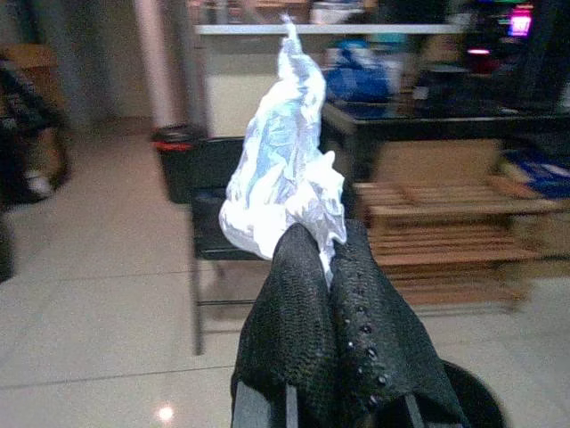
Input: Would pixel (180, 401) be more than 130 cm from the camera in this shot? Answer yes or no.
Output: no
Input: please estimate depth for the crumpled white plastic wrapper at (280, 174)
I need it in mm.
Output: 127 mm
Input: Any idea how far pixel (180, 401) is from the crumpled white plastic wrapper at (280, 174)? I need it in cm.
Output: 108.1 cm
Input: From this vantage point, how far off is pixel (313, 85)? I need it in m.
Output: 0.136 m
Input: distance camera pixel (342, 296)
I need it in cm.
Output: 6.5 cm
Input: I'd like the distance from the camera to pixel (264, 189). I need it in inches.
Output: 4.9 in
